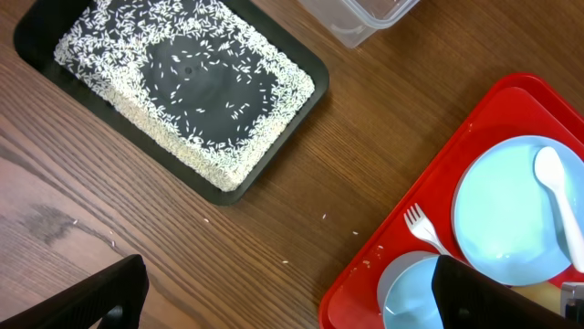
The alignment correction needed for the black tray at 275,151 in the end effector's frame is 1.9 cm left and 6.1 cm down.
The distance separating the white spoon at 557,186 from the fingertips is 42.5 cm.
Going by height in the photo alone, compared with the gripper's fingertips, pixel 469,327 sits lower.
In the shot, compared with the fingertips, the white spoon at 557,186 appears higher.
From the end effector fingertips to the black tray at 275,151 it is 24.5 cm.
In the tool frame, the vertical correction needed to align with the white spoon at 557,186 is 11.2 cm down.
